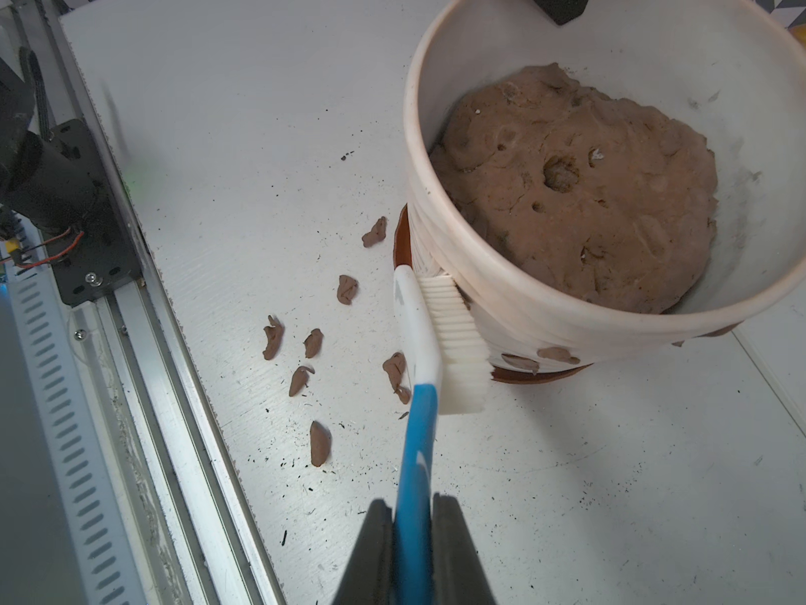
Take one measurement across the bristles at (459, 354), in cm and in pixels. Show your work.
Real size ~ 5.8 cm
Opposite edges: (447, 274), (469, 413)
Apparent size = sqrt((469 - 447)**2 + (413 - 274)**2) = 141 px
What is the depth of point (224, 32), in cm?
39.2
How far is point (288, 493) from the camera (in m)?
0.271
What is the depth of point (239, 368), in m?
0.297
